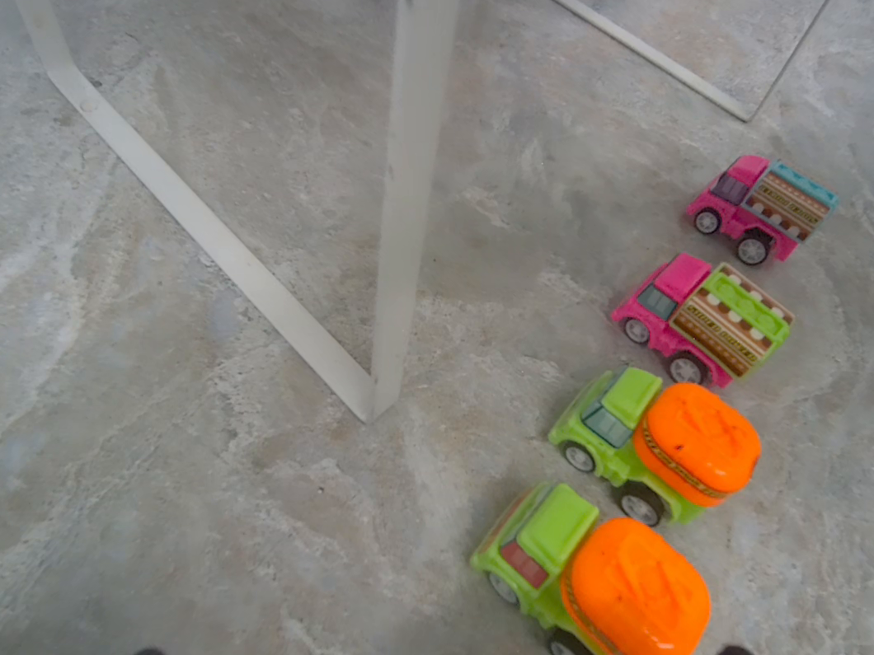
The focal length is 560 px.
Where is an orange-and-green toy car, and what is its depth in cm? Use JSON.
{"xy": [655, 437], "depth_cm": 14.9}
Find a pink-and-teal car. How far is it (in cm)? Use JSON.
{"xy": [760, 204], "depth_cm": 23.4}
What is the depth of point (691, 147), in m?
0.294
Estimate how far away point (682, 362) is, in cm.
19.8
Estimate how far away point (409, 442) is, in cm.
17.2
